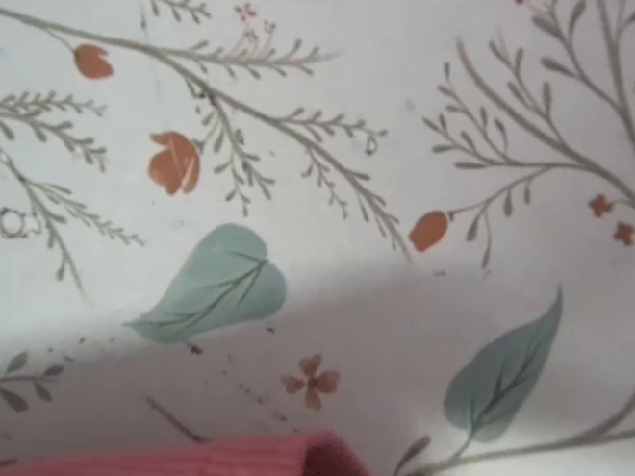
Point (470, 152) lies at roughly 12.1 centimetres from the camera.
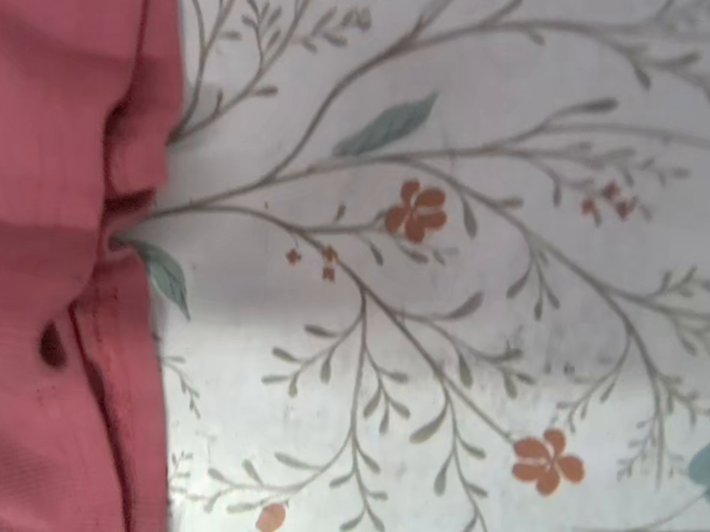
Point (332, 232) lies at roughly 14.1 centimetres from the camera.
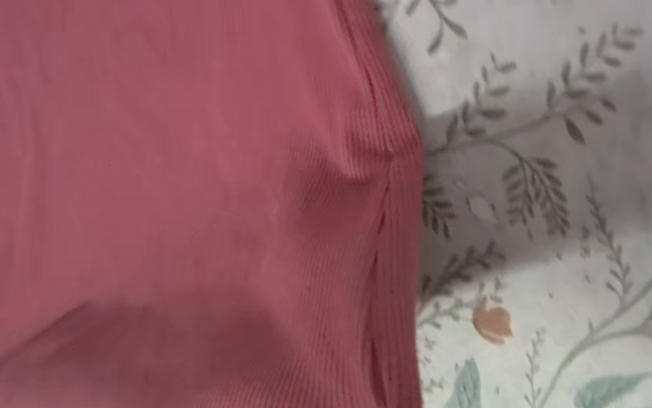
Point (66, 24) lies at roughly 23.9 centimetres from the camera.
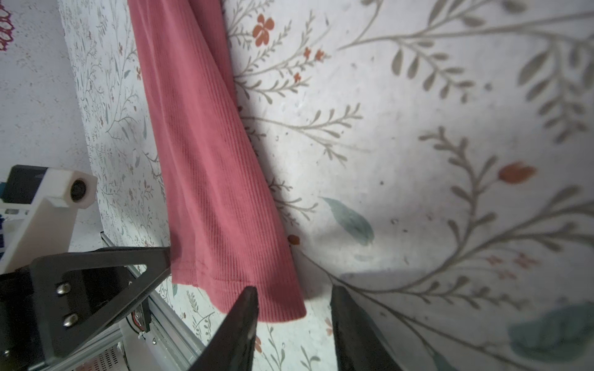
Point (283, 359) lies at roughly 13.1 centimetres from the camera.
